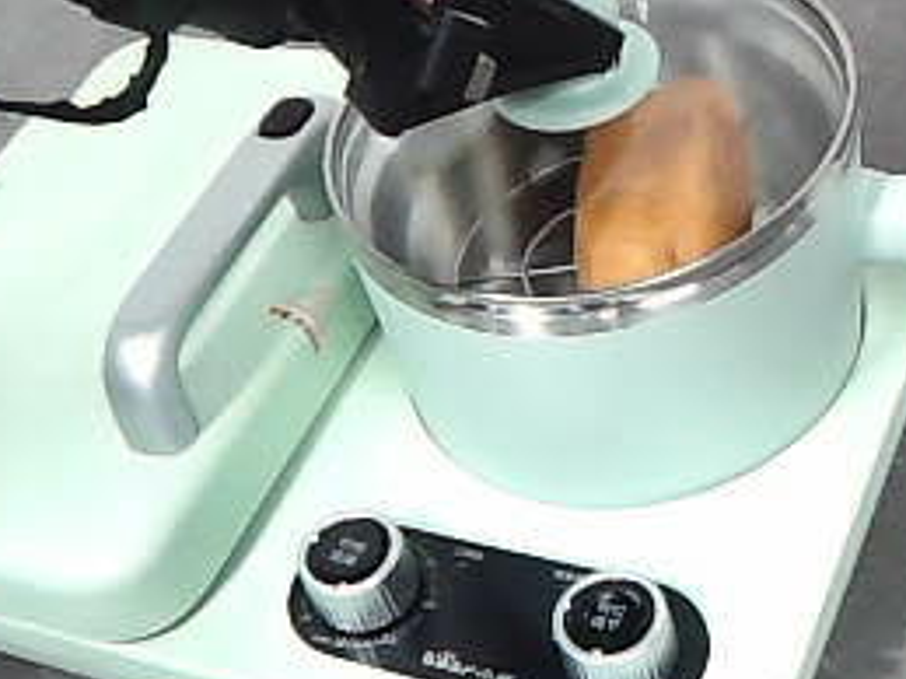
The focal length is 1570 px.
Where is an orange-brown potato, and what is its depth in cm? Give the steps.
Location: (662, 197)
Opposite edges: (579, 199), (748, 157)
Apparent size = sqrt((748 - 579)**2 + (199 - 157)**2) = 174 px
Actual size ~ 5.1 cm
Depth = focal length * actual size / apparent size = 1570 * 5.1 / 174 = 46.0 cm
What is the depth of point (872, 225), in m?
0.458
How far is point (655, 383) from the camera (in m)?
0.443
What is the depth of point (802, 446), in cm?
48.6
